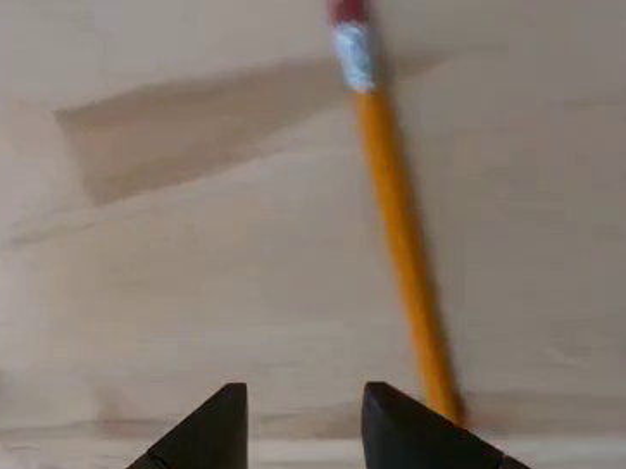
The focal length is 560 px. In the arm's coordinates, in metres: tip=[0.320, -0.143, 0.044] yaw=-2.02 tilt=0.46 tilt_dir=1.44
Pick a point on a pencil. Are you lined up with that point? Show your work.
Pencil: pixel (399, 243)
Going straight down, the gripper lands at: (392, 292)
Error right in the image ~ 0.000 m
Error up in the image ~ 0.016 m
Image right, in the arm's axes = (cos(yaw), sin(yaw)) = (cos(-2.02), sin(-2.02)) = (-0.434, -0.901)
Image up, in the arm's axes = (-sin(yaw), cos(yaw)) = (0.901, -0.434)
Move = error right * image right + error up * image up = 0.000 * (-0.434, -0.901) + 0.016 * (0.901, -0.434) = (0.014, -0.007) m
New position = tip + move = (0.320, -0.143) + (0.014, -0.007) = (0.334, -0.150) m
Distance to move = sqrt(0.014**2 + (-0.007)**2) = 0.016 m
Lined up (within 0.02 m)? 0.016 < 0.02, so yes
